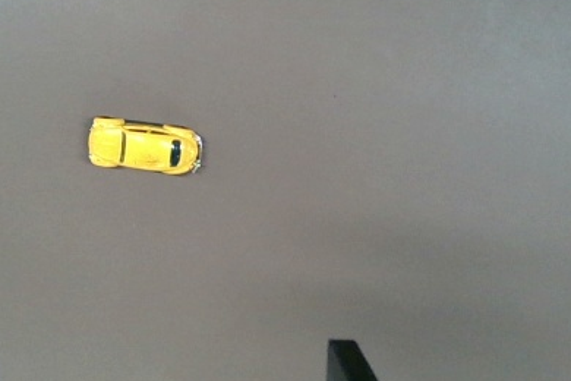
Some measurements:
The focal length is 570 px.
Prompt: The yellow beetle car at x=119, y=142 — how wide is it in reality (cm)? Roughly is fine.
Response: approx. 4 centimeters

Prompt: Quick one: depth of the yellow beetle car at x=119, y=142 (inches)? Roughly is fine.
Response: approx. 21 inches

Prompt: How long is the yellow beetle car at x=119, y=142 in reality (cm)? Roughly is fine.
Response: approx. 11 centimeters

